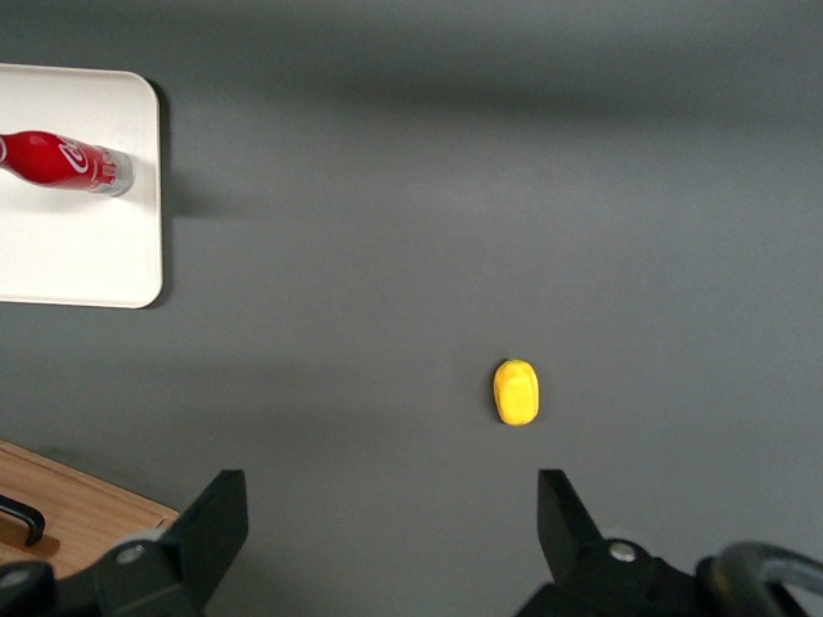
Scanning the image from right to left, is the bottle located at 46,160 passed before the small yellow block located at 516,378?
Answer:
no
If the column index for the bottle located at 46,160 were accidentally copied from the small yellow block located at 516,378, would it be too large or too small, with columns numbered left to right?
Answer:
too large
